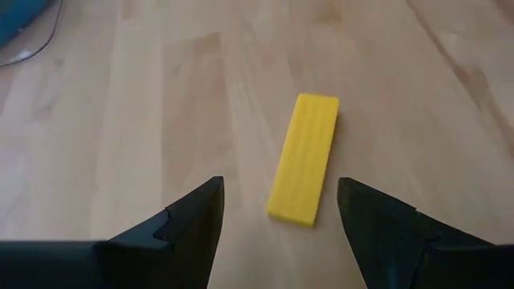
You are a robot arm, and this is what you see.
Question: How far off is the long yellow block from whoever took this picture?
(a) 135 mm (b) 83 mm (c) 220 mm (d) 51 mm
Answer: (a) 135 mm

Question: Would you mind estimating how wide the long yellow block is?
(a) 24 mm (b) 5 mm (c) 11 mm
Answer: (a) 24 mm

